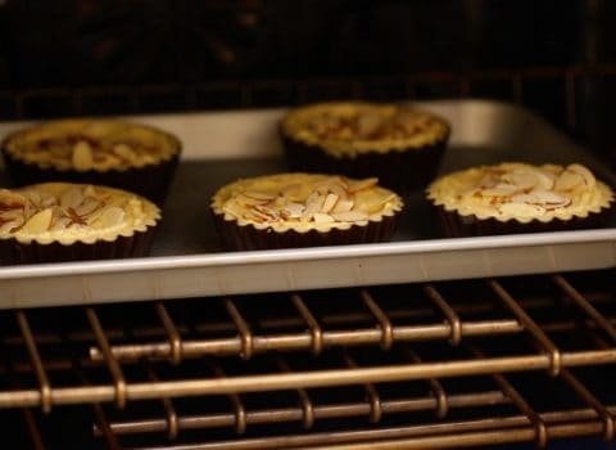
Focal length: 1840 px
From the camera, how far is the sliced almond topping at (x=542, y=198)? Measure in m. 0.812 m.
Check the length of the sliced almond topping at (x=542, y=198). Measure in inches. 1.0 in.
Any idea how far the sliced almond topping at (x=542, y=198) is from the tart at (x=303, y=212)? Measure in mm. 107 mm.
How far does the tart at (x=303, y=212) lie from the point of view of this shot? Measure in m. 0.795 m.
